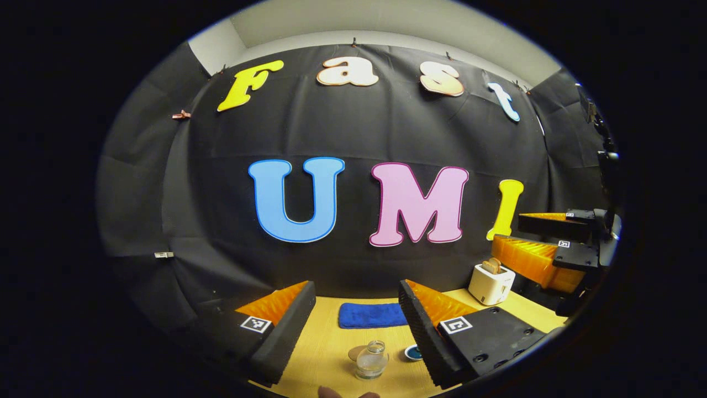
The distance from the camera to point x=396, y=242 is 0.56 metres.
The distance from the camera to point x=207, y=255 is 0.54 metres.
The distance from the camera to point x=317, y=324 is 0.47 metres.
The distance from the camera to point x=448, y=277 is 0.60 metres.
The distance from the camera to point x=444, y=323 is 0.06 metres.
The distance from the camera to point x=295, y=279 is 0.59 metres.
